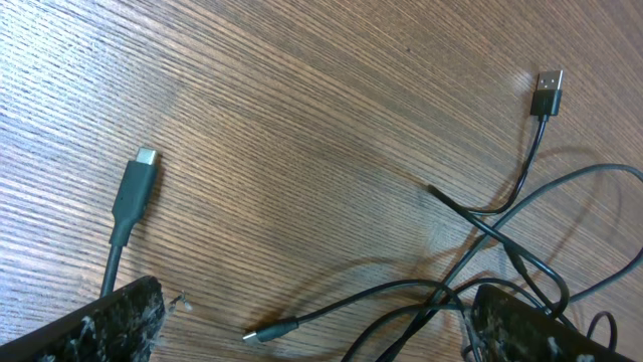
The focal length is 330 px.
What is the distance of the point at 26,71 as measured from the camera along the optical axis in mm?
121

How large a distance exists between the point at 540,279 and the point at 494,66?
0.17 m

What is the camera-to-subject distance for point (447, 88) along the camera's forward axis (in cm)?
19.1

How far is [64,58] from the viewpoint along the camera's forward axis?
0.12 meters

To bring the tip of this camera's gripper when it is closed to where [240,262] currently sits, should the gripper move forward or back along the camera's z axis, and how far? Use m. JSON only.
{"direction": "forward", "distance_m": 0.067}

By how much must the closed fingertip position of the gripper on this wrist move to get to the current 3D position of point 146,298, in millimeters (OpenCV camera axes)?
(-46, -3, -8)

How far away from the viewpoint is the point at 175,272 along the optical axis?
15.2 centimetres

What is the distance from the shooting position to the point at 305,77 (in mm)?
159

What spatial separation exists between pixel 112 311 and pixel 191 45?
110mm

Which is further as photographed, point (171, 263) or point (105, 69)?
point (171, 263)

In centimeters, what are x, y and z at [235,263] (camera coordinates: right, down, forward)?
(-4.3, 4.1, 16.2)

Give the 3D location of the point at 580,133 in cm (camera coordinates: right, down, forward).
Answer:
(19.2, -3.6, 24.0)

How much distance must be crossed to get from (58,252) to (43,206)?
2.0cm

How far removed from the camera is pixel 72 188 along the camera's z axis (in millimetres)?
132

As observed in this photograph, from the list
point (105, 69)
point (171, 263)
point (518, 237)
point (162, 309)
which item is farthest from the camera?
point (518, 237)

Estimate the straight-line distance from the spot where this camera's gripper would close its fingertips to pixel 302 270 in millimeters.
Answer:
82

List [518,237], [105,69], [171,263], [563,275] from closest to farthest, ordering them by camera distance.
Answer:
[105,69] < [171,263] < [518,237] < [563,275]

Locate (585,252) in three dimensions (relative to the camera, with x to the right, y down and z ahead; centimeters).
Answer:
(21.8, 5.9, 26.7)

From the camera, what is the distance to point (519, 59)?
0.21 meters

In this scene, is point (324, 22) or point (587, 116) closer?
point (324, 22)

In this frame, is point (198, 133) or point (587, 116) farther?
point (587, 116)

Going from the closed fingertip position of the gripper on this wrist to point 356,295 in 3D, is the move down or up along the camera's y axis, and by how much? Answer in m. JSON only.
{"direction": "down", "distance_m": 0.032}

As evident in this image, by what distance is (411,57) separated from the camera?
0.18 meters

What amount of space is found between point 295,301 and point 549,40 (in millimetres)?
231

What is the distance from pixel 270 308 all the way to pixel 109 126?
11.5 centimetres

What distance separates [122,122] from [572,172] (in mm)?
295

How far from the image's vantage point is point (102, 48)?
12.8cm
